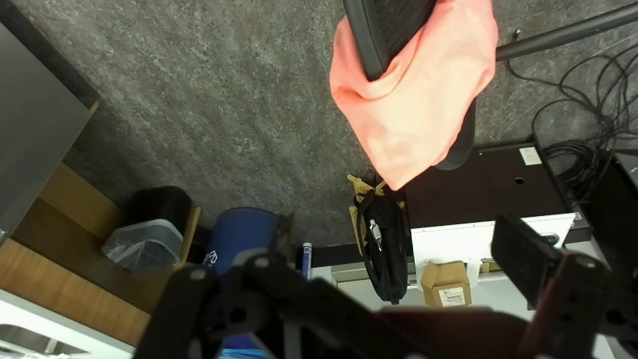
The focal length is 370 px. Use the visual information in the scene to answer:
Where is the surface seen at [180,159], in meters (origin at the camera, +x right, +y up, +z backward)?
(-0.771, 0.113, -2.020)

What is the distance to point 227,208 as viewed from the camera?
7.825 ft

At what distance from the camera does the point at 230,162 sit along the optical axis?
2011mm

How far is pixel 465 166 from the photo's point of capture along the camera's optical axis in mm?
1682

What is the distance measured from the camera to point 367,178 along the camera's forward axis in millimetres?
2067

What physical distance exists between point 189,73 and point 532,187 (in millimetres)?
1527

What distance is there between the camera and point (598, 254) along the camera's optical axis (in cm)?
174.2

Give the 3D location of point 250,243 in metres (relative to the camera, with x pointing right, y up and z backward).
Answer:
(-0.420, -0.384, -2.232)

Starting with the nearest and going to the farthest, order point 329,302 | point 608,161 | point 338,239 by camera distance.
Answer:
point 329,302
point 608,161
point 338,239

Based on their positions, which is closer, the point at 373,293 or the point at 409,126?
the point at 409,126

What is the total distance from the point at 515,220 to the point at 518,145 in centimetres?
178.0

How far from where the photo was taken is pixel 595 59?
142.6cm

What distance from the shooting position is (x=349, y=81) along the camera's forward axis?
39.5 cm

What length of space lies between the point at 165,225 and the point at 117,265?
417 millimetres

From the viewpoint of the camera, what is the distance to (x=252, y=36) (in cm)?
142.3

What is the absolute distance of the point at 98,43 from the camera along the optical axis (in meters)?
1.483

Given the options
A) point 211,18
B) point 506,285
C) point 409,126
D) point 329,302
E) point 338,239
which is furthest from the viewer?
point 338,239

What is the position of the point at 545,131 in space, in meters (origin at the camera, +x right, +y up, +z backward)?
(1.051, 0.225, -1.707)

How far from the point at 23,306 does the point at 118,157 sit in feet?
3.247

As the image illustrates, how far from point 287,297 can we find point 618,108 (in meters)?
2.020

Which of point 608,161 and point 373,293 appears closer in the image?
point 608,161

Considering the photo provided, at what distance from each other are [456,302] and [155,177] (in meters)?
1.779

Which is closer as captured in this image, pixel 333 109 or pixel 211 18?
pixel 211 18
